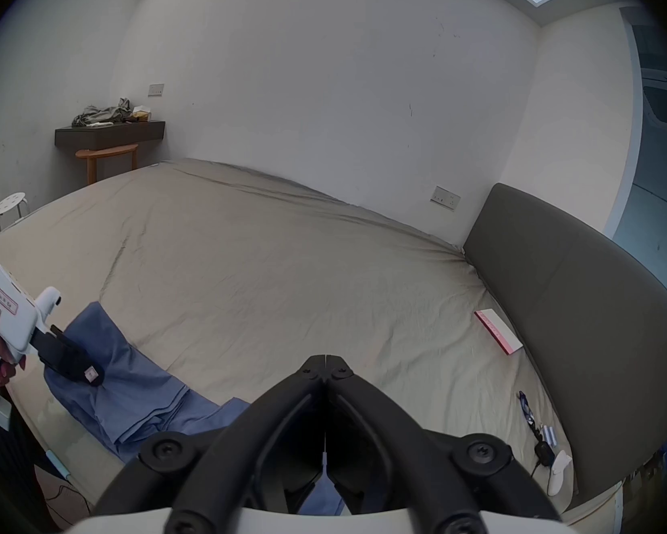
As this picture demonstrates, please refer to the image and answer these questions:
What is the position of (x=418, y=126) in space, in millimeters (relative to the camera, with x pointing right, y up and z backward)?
(485, 780, -1068)

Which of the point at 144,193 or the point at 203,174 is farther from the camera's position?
the point at 203,174

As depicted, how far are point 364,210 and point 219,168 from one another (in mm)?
913

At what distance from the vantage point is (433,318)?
0.631 meters

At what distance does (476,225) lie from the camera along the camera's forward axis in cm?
121.9

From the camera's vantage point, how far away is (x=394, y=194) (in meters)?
1.285

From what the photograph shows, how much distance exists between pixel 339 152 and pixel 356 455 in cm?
134.9

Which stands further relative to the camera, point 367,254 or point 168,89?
point 168,89

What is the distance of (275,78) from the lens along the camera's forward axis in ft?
3.287

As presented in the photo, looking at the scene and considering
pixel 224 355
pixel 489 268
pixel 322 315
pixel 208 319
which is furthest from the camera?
pixel 489 268

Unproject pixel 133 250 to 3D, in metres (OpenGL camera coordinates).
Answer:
(-0.529, 0.041, -0.450)

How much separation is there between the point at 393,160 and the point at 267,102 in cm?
82.2

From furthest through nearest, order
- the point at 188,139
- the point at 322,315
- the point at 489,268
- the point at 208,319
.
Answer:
the point at 188,139 > the point at 489,268 > the point at 322,315 > the point at 208,319

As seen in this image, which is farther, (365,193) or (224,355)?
(365,193)

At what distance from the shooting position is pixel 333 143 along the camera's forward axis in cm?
118.1

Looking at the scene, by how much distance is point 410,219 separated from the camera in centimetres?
134.6

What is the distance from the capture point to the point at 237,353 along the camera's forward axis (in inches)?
14.26

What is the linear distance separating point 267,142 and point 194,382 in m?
1.321

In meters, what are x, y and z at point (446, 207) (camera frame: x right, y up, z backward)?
(0.700, 0.364, -1.275)

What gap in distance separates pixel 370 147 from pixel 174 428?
137.9cm

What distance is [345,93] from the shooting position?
3.355 feet

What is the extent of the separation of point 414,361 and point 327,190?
1109 millimetres

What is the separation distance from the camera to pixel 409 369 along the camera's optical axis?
0.449 metres
